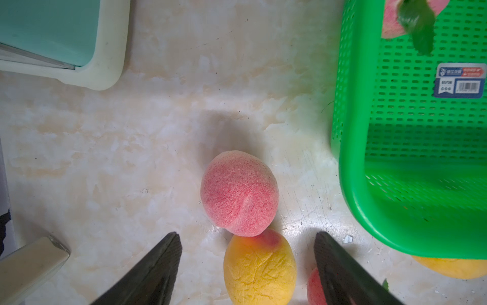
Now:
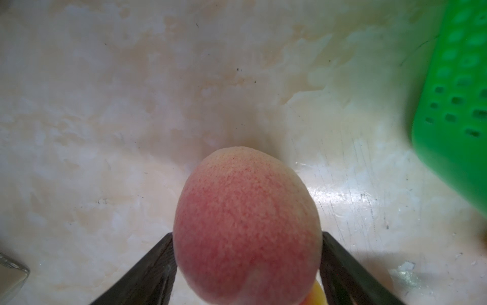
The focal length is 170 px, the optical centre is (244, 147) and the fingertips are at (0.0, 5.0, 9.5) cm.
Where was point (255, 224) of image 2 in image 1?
[246, 177]
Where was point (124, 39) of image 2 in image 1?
[180, 94]
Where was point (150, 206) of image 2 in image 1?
[177, 194]
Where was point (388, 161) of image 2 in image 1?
[323, 164]
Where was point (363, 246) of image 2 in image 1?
[317, 222]
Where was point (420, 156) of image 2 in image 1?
[337, 160]
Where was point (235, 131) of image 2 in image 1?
[236, 144]
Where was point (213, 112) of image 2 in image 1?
[224, 133]
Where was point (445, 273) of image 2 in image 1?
[373, 244]
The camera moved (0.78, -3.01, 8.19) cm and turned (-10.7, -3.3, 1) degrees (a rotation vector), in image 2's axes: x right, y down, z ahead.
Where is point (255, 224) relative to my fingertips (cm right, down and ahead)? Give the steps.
Same point in image 1: (246, 177)
Lens distortion: small
Without the rotation = (246, 177) rotated by (10.7, 3.3, -1) degrees = (256, 145)
Disparity in y = 145 − 224 = -79 px
Pixels from centre = 145 − 147 = -2 px
Depth = (focal length × move down − pixels from centre × move ahead) / disparity = (170 × (-3.01) − (-2) × 8.19) / (-79) = (-511.7 − (-16.38)) / (-79) = -495.32 / (-79) = 6.3 cm
Right of the camera ≈ 0.4 cm
Down from the camera ≈ 2.6 cm
From the fingertips = (right, down, depth) − fingertips = (0.4, 2.6, 6.3) − (0.0, 5.0, 9.5) = (0.4, -2.4, -3.2) cm
Would closing now pinch that exact spot? no
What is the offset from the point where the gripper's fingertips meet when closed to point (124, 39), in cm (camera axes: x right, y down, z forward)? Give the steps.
Same point in image 1: (180, 94)
Lens distortion: small
Without the rotation = (180, 94) rotated by (10.7, 3.3, -1) degrees = (185, 59)
Disparity in x = 185 − 124 = 61 px
Pixels from centre = 185 − 244 = -59 px
Depth = (focal length × move right − pixels from centre × move ahead) / disparity = (170 × 0.78 − (-59) × 8.19) / 61 = (132.6 − (-483.21)) / 61 = 615.81 / 61 = 10.1 cm
Right of the camera ≈ -7.1 cm
Down from the camera ≈ -6.0 cm
From the fingertips = (right, down, depth) − fingertips = (-7.1, -6.0, 10.1) − (0.0, 5.0, 9.5) = (-7.1, -11.0, 0.6) cm
Would closing now pinch that exact spot? no
